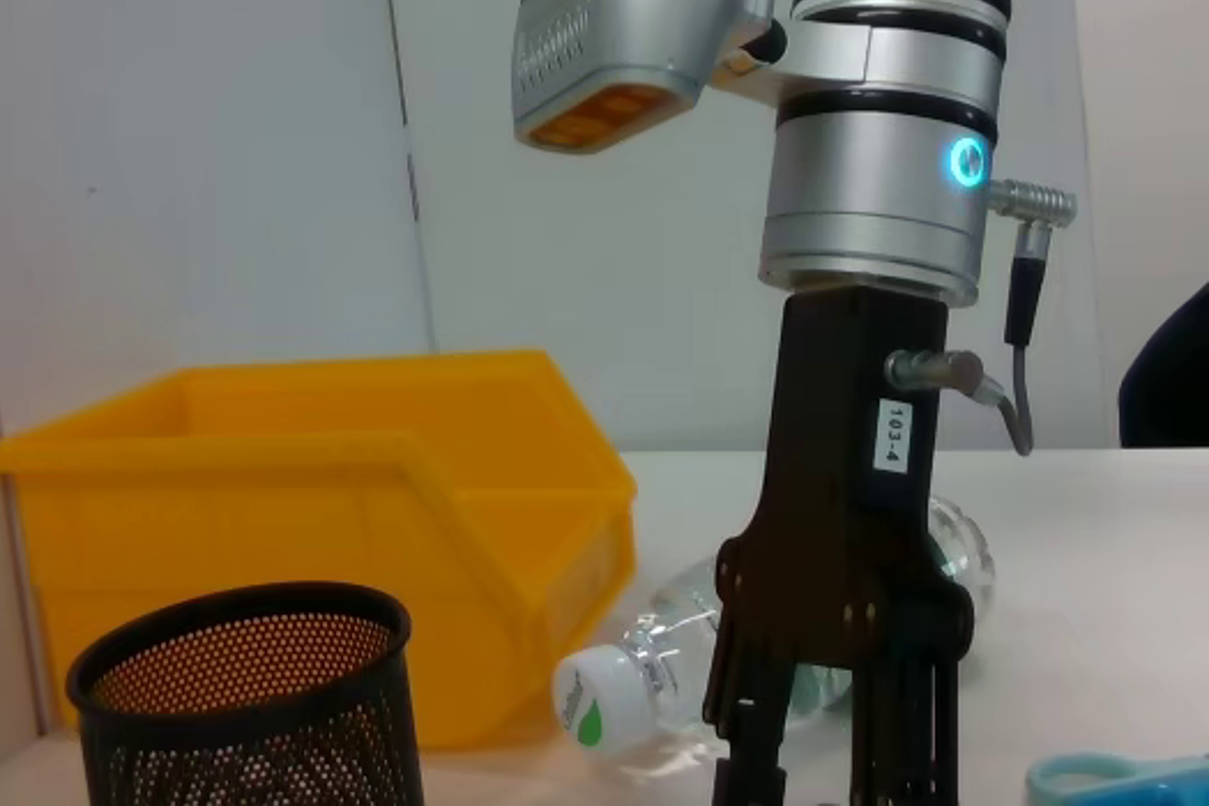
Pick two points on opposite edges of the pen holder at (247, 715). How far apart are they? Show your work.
Physical span ≈ 7.9 cm
Edge pixels: (70, 694), (411, 694)
Span in pixels = 411 − 70 = 341 px
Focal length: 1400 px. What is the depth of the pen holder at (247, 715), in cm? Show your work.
Depth = focal length × physical span ÷ span in pixels = 1400 × 7.9 ÷ 341 = 32.4 cm
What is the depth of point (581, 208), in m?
0.886
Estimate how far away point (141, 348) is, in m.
0.641
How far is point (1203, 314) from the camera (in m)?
1.166
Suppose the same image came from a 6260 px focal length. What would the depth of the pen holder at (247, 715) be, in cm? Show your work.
Depth = focal length × physical span ÷ span in pixels = 6260 × 7.9 ÷ 341 = 145.0 cm
